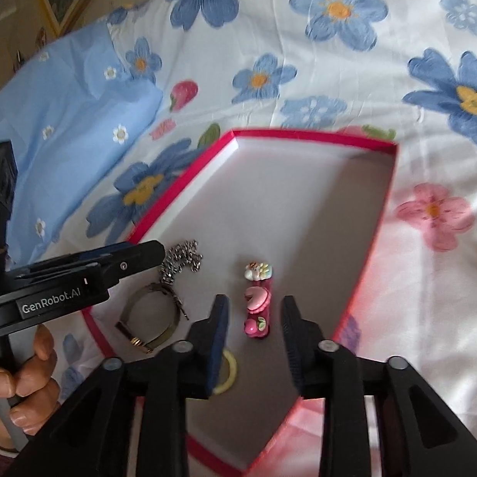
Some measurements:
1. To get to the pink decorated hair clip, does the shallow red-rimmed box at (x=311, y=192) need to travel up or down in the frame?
down
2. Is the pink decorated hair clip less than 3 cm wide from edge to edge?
yes
